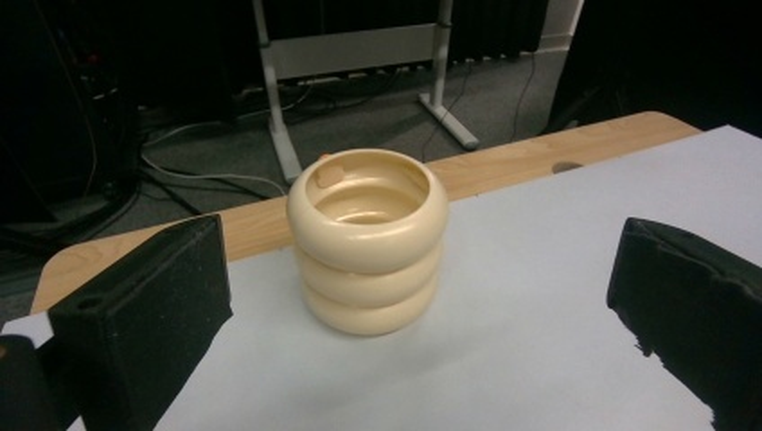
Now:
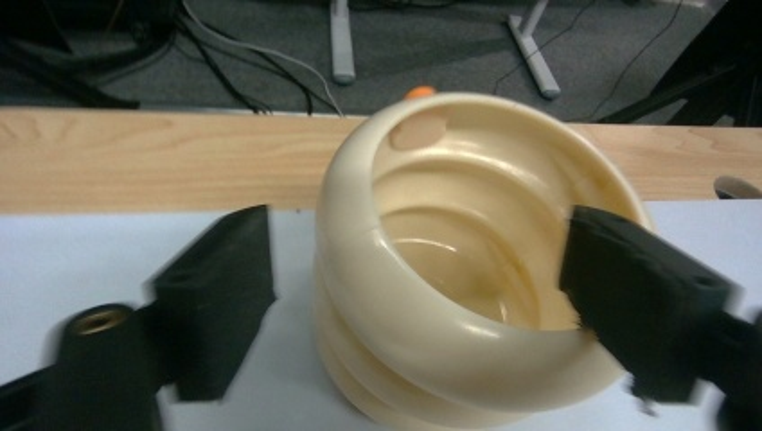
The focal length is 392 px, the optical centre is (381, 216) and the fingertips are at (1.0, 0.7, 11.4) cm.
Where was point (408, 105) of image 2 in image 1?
[318, 162]
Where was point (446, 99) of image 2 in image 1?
[338, 155]
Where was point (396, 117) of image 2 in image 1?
[312, 169]
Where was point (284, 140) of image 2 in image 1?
[260, 217]
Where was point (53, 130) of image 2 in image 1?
[109, 249]
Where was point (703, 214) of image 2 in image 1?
[539, 186]
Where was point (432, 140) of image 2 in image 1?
[339, 179]
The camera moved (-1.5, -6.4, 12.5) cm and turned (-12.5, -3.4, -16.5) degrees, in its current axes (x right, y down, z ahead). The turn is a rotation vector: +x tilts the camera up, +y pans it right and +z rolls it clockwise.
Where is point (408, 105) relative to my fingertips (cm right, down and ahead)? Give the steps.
Match in image 1: (318, 162)
Lens distortion: small
Without the rotation = (318, 162) rotated by (12.5, 3.4, 16.5) degrees = (370, 59)
Parallax in y = 59 − 105 = -46 px
Pixels from centre = 59 − 216 = -157 px
Depth = (focal length × move down − pixels from centre × move ahead) ÷ parallax = (392 × (-6.4) − (-157) × 12.5) ÷ (-46) = (-2508.8 − (-1962.5)) ÷ (-46) = -546.3 ÷ (-46) = 11.9 cm
Right of the camera = (x − centre x) × depth ÷ focal length = (408 − 381) × 11.9 ÷ 392 = 0.8 cm
Down from the camera = (y − centre y) × depth ÷ focal length = (105 − 216) × 11.9 ÷ 392 = -3.4 cm
From the fingertips = (right, down, depth) − fingertips = (0.8, -3.4, 11.9) − (1.0, 0.7, 11.4) = (-0.2, -4.1, 0.5) cm
Between the fingers? no
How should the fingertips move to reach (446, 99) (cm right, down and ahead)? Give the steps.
Match in image 1: (338, 155)
Lens distortion: small
Without the rotation = (338, 155) rotated by (12.5, 3.4, 16.5) degrees = (392, 57)
Parallax in x = 392 − 446 = -54 px
Pixels from centre = 392 − 381 = 11 px
Depth = (focal length × move right − pixels from centre × move ahead) ÷ parallax = (392 × (-1.5) − 11 × 12.5) ÷ (-54) = (-588 − 137.5) ÷ (-54) = -725.5 ÷ (-54) = 13.4 cm
Right of the camera = (x − centre x) × depth ÷ focal length = (446 − 381) × 13.4 ÷ 392 = 2.2 cm
Down from the camera = (y − centre y) × depth ÷ focal length = (99 − 216) × 13.4 ÷ 392 = -4.0 cm
From the fingertips = (right, down, depth) − fingertips = (2.2, -4.0, 13.4) − (1.0, 0.7, 11.4) = (1.2, -4.7, 2.0) cm
Between the fingers? no
